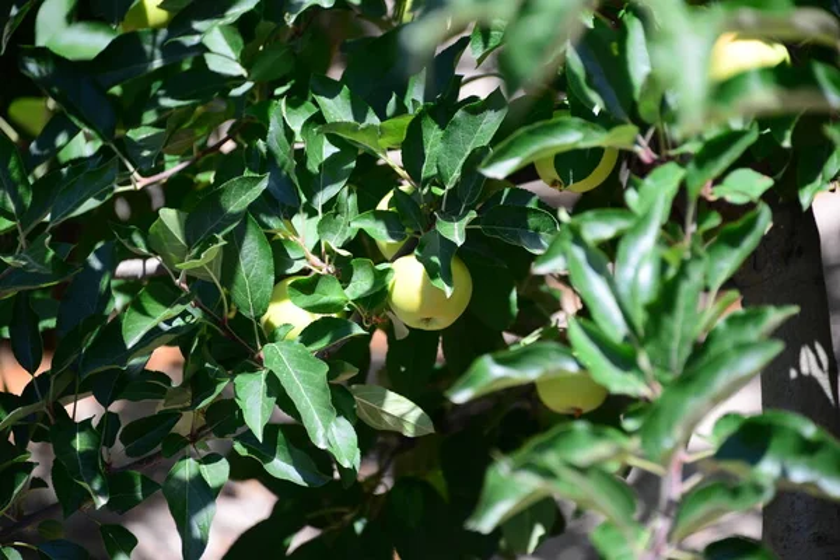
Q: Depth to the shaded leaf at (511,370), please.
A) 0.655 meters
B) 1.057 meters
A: B
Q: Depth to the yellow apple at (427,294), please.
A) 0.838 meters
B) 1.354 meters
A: B
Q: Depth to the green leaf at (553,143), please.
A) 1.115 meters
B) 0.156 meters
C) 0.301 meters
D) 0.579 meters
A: A
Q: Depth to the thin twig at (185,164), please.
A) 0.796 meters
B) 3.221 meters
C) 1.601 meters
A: C
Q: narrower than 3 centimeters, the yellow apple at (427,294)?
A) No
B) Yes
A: A
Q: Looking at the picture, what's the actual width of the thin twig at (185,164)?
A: 0.006 meters
